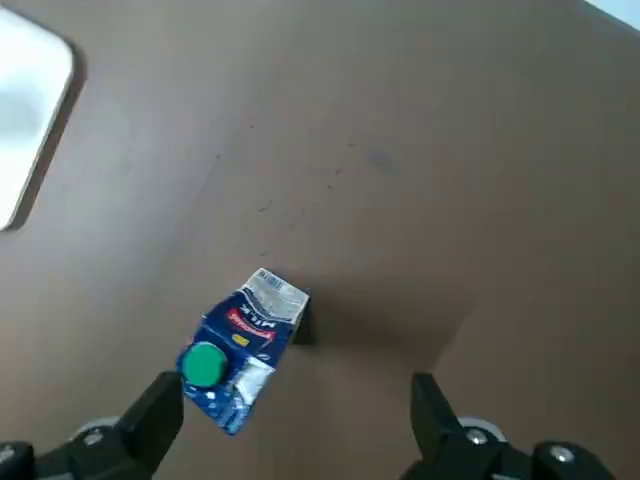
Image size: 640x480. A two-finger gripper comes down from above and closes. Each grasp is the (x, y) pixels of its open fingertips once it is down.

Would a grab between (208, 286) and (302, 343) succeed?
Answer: No

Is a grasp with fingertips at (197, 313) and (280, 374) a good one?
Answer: Yes

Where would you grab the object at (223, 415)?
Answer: [[186, 329], [277, 384]]

